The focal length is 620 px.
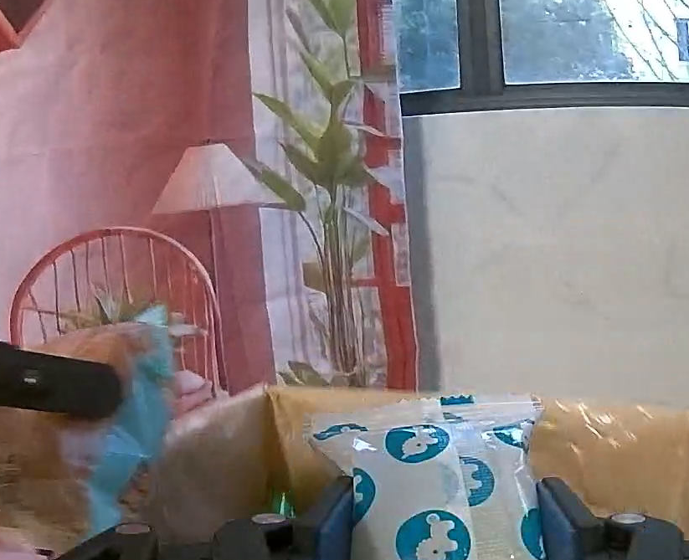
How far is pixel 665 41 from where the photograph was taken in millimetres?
1401

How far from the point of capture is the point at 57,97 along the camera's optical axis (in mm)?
944

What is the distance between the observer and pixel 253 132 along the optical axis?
118.4 centimetres

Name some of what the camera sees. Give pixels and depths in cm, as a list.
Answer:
- open cardboard box (625,444): 30.4 cm

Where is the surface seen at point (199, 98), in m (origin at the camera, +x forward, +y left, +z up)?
(1.106, 0.274, 0.335)

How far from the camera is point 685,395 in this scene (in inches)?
55.31

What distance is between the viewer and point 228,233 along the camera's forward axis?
3.845ft

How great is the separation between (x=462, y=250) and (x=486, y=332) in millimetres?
225

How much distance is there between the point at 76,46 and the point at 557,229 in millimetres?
1154

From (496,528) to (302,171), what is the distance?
1.179 meters

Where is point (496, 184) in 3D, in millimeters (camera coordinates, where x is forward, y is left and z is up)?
(1527, -376, 243)

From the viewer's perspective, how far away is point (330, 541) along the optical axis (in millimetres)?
102

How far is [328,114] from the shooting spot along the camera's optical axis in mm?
1287

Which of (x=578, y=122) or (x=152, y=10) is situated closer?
(x=152, y=10)

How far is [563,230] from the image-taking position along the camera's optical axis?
147.7 cm

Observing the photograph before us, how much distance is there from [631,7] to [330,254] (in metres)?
1.026

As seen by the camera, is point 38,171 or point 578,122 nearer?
point 38,171

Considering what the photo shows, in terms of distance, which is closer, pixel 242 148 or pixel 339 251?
pixel 242 148
